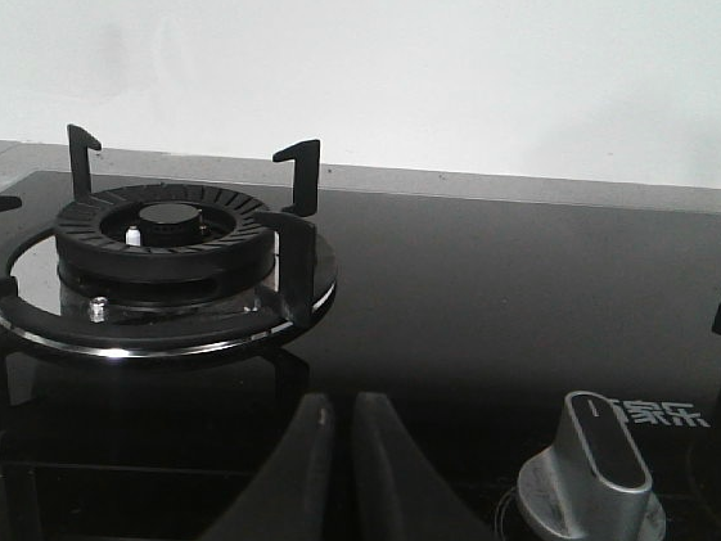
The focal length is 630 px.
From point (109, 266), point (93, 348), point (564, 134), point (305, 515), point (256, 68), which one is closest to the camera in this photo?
point (305, 515)

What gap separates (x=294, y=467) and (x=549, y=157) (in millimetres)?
555

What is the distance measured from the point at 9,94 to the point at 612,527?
0.572 meters

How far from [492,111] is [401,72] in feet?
0.295

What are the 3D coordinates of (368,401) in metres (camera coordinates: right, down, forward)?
(0.001, 0.021, 0.104)

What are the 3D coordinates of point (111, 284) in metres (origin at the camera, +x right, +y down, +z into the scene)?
(-0.114, 0.006, 0.289)

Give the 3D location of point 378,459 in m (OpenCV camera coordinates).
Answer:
(0.002, 0.025, 0.086)

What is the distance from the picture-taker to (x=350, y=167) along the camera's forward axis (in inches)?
22.78

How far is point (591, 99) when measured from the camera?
568 millimetres

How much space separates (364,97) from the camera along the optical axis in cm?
55.7

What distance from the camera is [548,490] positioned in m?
0.200

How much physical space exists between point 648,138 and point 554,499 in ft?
1.569

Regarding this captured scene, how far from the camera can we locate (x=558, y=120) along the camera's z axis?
1.885 feet

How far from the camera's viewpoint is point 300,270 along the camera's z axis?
0.276m

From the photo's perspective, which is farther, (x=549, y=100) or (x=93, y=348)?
(x=549, y=100)

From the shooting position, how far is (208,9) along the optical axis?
1.705 feet

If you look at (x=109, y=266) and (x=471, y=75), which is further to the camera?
(x=471, y=75)

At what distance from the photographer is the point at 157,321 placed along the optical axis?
28.0 cm

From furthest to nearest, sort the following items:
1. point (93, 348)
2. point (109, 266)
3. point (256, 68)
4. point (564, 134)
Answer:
1. point (564, 134)
2. point (256, 68)
3. point (109, 266)
4. point (93, 348)

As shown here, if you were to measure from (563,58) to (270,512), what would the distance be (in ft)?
1.826

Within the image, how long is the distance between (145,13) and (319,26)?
0.143 metres

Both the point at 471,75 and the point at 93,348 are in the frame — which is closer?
the point at 93,348

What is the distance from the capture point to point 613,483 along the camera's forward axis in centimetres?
17.4
